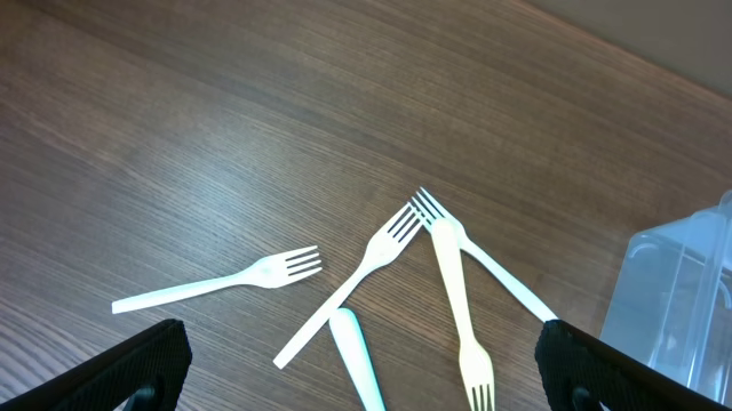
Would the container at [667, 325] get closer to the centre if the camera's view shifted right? Yes.
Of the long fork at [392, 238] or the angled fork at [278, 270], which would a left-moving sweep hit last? The angled fork.
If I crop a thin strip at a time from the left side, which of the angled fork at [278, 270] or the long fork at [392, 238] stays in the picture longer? The long fork.
